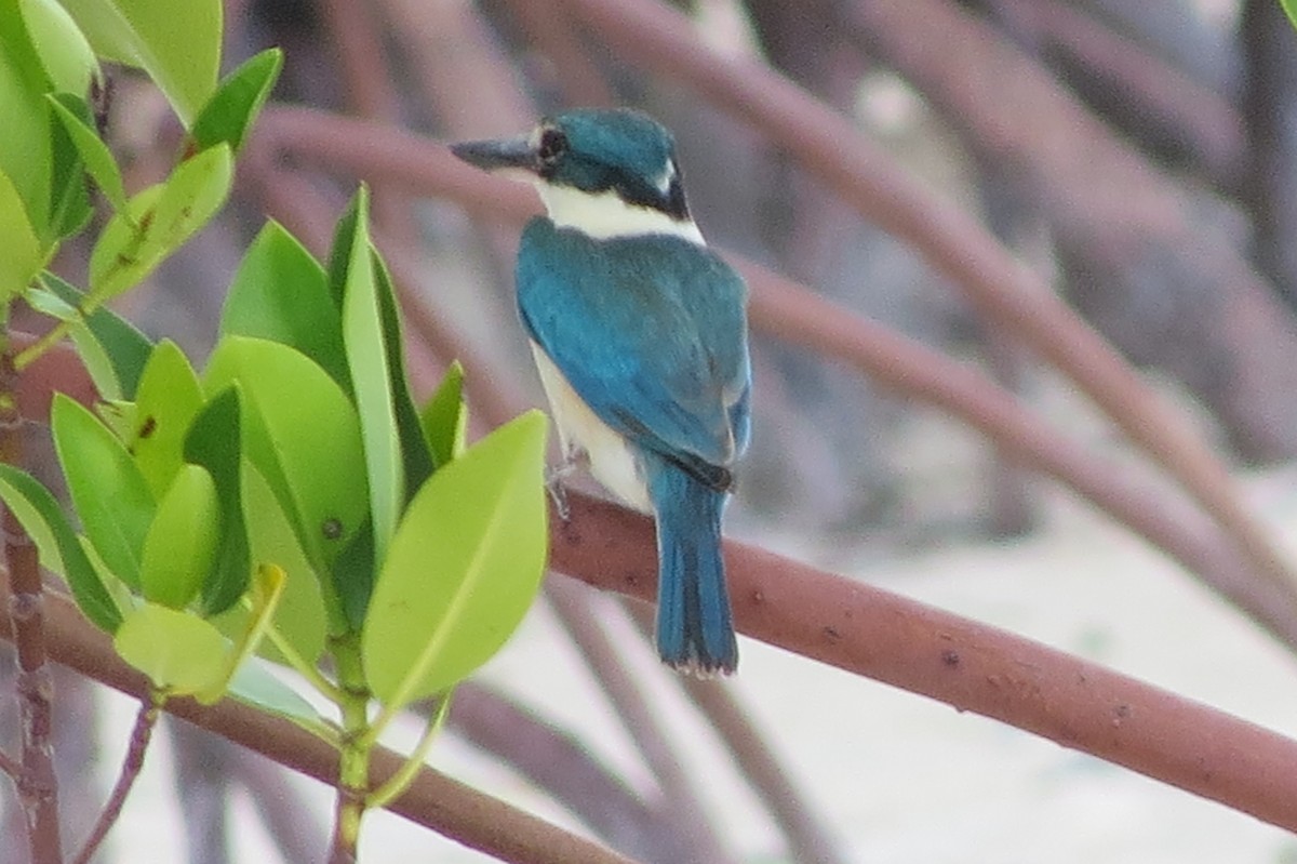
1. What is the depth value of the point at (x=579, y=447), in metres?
roughly 1.396 metres
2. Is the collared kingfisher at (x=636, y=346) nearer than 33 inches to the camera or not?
nope
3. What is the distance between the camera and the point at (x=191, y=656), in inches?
roughly 33.7 inches
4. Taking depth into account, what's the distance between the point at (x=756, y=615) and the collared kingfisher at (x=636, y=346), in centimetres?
roughly 26.0 centimetres
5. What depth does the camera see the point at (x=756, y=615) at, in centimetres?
roughly 107.8 centimetres
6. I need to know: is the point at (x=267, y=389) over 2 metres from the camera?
nope
